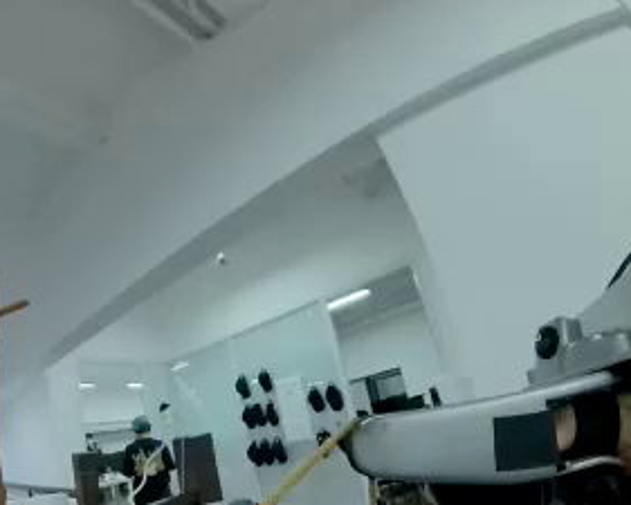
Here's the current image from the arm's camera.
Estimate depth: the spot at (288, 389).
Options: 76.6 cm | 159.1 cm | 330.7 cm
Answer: 330.7 cm
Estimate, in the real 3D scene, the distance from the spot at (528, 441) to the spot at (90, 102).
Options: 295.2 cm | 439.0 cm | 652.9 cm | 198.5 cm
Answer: 295.2 cm
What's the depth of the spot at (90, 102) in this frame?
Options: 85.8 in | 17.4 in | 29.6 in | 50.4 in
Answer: 85.8 in
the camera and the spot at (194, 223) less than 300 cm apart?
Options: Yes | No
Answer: Yes
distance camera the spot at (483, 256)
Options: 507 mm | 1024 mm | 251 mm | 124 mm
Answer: 1024 mm
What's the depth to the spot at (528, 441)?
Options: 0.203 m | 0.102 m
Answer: 0.102 m
